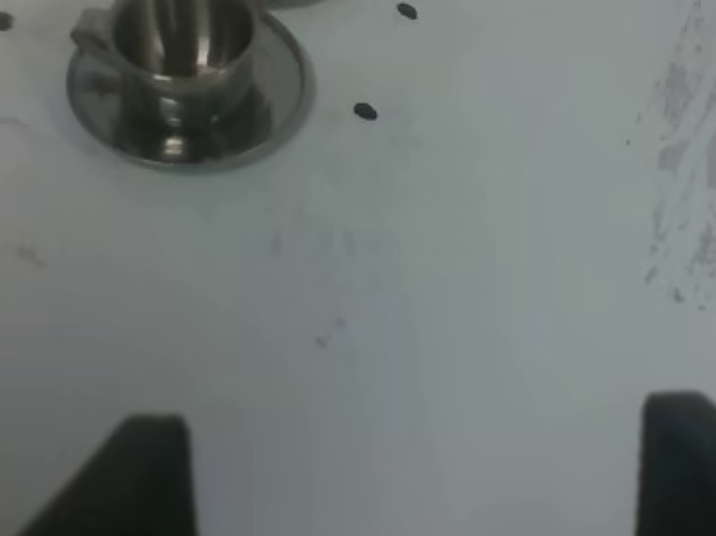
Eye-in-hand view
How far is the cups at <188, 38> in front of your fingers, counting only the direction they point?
35.3 centimetres
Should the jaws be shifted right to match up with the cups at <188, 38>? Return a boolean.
false
